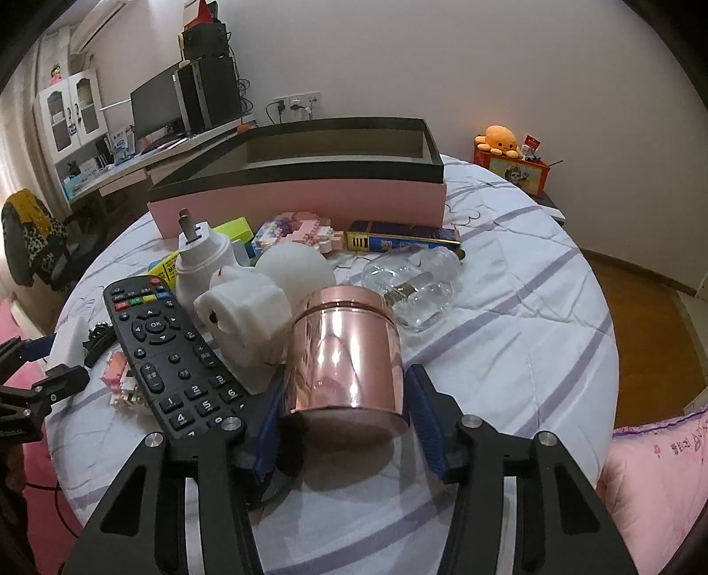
> Could you tell me the width of the copper jar near x=345, y=368? (in metres) Return JSON.
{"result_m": 0.042}
> How far is the black buttoned remote near x=190, y=390 from where the picture was taken? (in metres) Return JSON.
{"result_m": 0.095}
